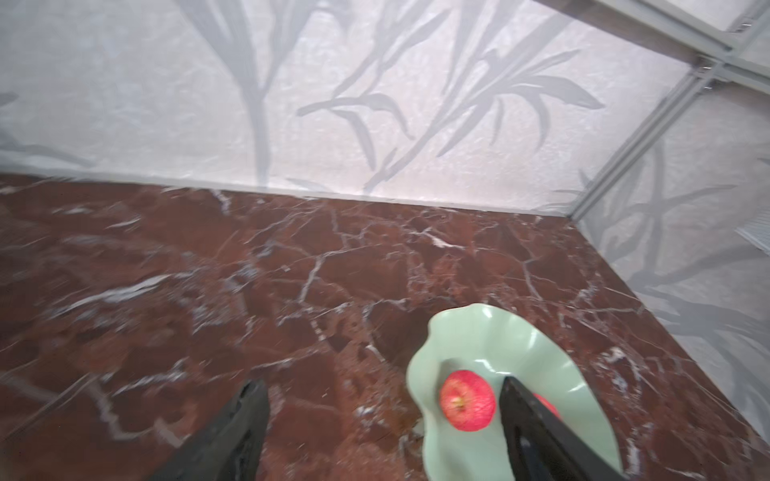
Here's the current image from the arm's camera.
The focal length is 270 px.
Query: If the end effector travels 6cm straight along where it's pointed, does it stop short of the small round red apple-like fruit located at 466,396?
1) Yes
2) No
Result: 1
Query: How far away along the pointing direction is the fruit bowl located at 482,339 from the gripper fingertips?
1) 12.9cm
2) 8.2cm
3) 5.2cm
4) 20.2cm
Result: 4
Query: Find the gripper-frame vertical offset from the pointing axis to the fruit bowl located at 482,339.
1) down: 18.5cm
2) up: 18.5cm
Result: 1
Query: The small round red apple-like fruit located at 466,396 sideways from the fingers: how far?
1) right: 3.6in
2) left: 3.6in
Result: 1
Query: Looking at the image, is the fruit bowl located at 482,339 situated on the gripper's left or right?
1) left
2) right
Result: 2
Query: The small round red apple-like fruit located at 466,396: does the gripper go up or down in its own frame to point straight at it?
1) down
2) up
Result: 1
